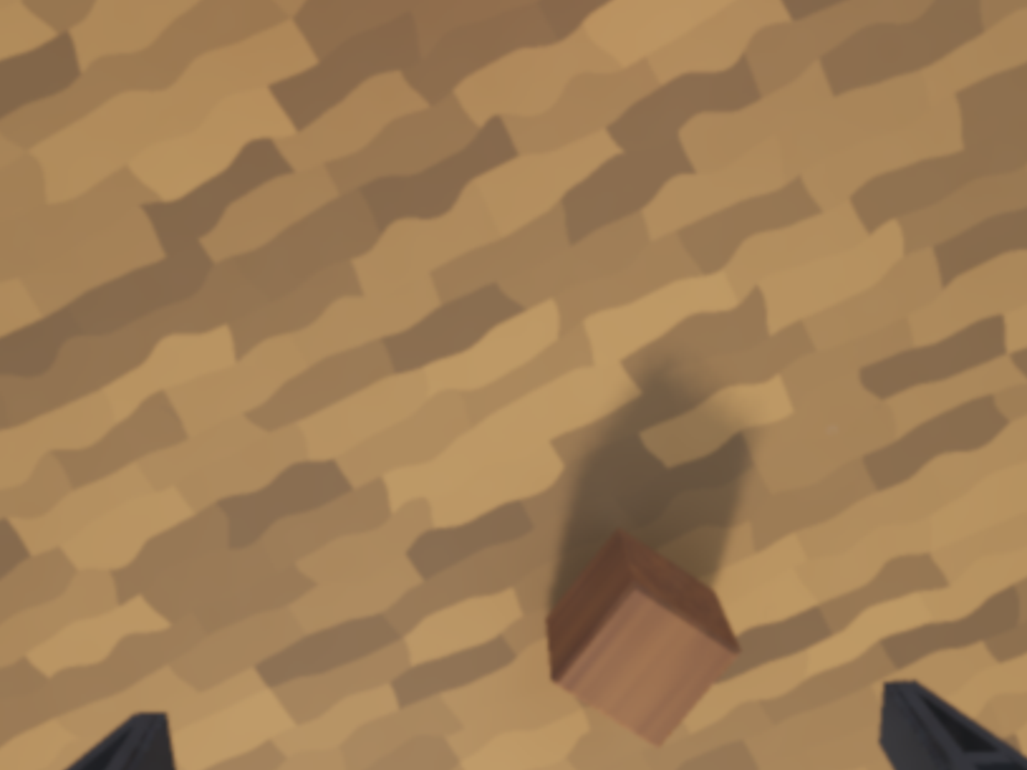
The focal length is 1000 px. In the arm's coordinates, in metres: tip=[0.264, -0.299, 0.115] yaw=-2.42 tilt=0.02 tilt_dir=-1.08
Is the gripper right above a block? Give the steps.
Block: at (639, 639)
Going straight down, the gripper lands at: (514, 444)
Gap right in the image ≈ 0.023 m
Gap up in the image ≈ -0.032 m
Image right, in the arm's axes = (cos(yaw), sin(yaw)) = (cos(-2.42), sin(-2.42)) = (-0.751, -0.661)
Image up, in the arm's axes = (-sin(yaw), cos(yaw)) = (0.661, -0.751)
Move = gap right × image right + gap up × image up = 0.023 × (-0.751, -0.661) + (-0.032) × (0.661, -0.751) = (-0.038, 0.009) m
Target = tip + move = (0.264, -0.299) + (-0.038, 0.009) = (0.226, -0.290) m
Distance to move = √((-0.038)² + 0.009²) = 0.039 m
Lined up (within 0.02 m)? 0.039 ≥ 0.02, so no
